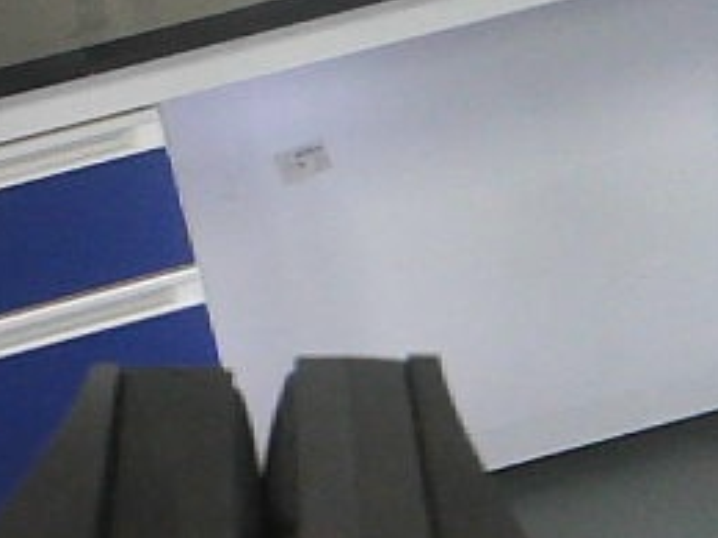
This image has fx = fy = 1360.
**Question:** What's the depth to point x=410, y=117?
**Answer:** About 1517 mm

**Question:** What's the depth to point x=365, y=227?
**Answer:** About 1557 mm

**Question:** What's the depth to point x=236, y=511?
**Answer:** About 95 mm

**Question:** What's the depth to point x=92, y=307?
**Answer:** About 1146 mm

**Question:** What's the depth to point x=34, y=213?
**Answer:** About 1104 mm

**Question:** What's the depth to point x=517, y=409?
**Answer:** About 1687 mm

